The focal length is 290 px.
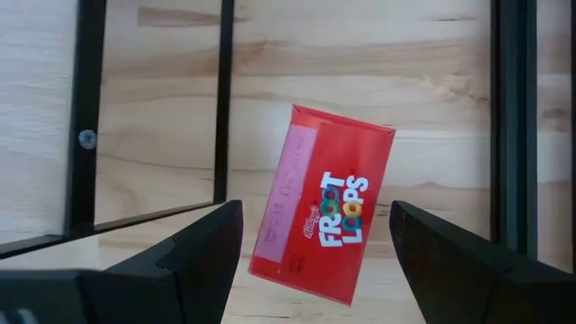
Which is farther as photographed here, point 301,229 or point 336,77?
point 336,77

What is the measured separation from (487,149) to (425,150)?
4.6 cm

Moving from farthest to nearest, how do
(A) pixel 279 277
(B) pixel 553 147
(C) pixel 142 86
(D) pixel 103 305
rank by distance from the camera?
(C) pixel 142 86 → (B) pixel 553 147 → (A) pixel 279 277 → (D) pixel 103 305

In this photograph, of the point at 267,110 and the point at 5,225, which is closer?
the point at 267,110

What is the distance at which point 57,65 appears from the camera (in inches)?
10.90

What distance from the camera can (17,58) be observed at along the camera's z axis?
28.3cm

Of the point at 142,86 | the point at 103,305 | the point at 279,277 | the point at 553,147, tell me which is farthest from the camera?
the point at 142,86

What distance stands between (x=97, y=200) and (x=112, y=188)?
0.018m

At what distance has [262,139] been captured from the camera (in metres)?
0.242

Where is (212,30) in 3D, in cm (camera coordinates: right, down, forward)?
(-6.8, -11.8, 25.4)

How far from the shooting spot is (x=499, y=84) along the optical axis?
213 millimetres

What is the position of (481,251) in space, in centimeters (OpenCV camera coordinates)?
(4.4, 2.0, 6.6)

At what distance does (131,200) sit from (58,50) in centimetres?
16.6

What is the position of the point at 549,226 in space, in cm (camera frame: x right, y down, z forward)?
(18.6, 4.5, 20.7)

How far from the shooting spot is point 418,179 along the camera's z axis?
0.224m

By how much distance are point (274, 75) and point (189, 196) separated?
0.125 m

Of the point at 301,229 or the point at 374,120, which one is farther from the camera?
the point at 374,120

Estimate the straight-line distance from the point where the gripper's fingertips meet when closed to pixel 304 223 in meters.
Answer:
0.006

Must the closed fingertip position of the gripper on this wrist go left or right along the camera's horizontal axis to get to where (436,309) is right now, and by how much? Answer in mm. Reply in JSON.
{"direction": "right", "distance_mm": 29}

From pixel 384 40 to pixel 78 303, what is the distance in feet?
0.827

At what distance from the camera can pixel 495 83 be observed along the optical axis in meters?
0.216

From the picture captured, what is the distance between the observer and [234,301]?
19.5cm

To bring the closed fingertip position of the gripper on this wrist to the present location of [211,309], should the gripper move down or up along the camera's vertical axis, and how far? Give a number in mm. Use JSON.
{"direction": "down", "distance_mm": 19}

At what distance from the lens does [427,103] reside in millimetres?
227

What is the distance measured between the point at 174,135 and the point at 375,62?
0.592 ft

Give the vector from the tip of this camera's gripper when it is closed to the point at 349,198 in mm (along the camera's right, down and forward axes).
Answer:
(11, -6, -2)

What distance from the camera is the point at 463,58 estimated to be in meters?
0.225
